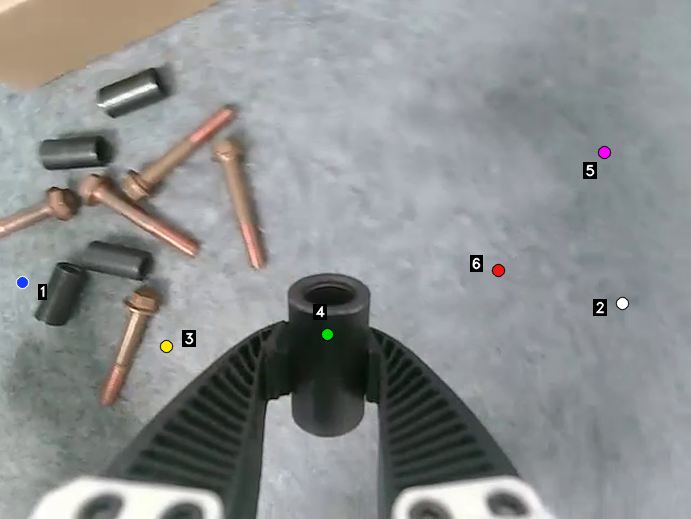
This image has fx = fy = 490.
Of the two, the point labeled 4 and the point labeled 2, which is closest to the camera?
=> point labeled 4
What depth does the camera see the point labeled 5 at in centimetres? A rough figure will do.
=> 26
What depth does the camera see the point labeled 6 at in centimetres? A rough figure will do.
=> 27
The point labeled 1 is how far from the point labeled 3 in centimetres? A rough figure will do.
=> 10
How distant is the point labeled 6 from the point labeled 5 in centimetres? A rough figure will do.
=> 8
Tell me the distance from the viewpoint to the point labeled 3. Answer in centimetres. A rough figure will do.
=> 29
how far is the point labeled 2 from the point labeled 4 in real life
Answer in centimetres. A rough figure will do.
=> 22
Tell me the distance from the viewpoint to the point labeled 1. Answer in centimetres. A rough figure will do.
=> 30
